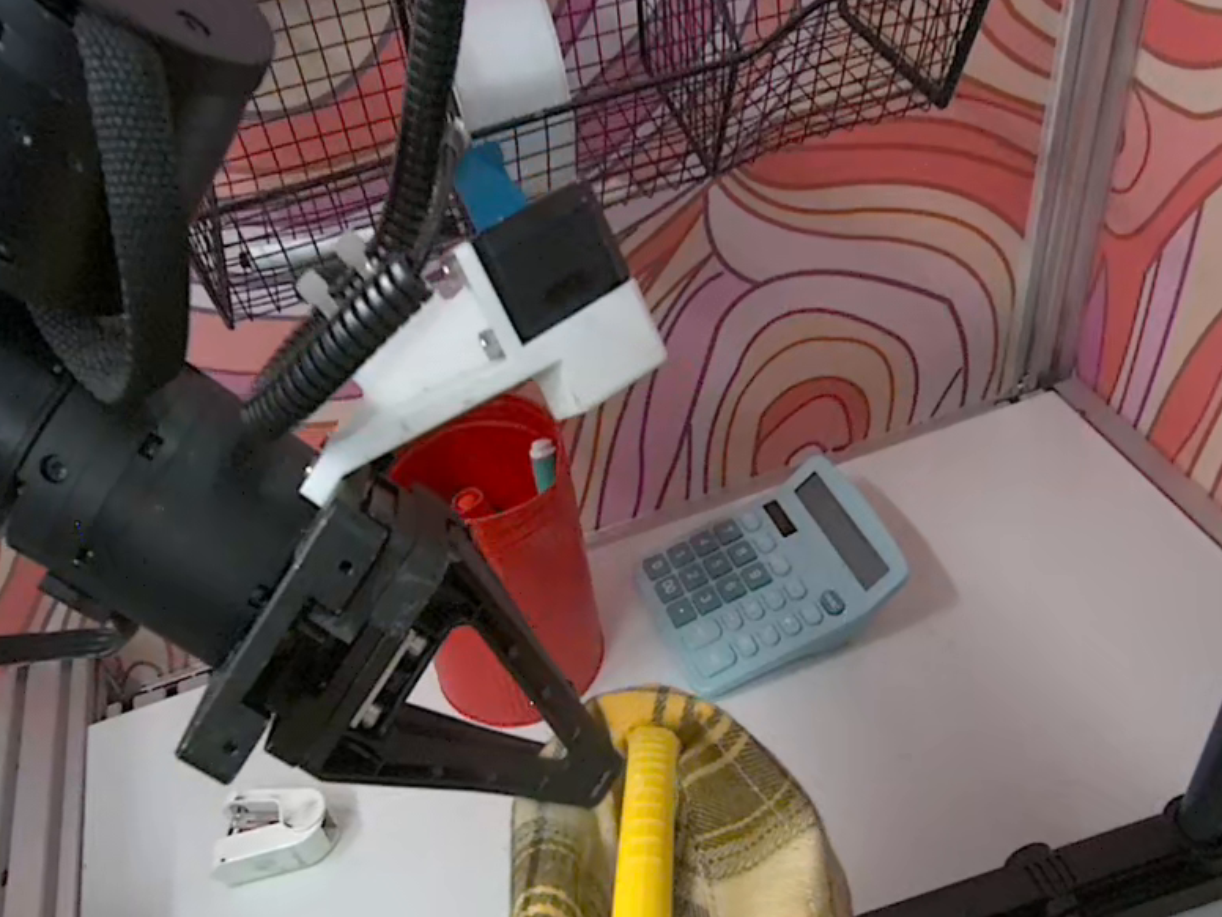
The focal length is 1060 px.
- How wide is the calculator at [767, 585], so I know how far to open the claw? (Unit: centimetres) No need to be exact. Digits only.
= 15
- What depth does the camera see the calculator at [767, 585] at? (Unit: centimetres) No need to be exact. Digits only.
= 66
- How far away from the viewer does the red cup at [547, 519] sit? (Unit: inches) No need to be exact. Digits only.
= 21
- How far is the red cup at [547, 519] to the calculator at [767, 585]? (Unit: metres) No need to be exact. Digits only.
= 0.17
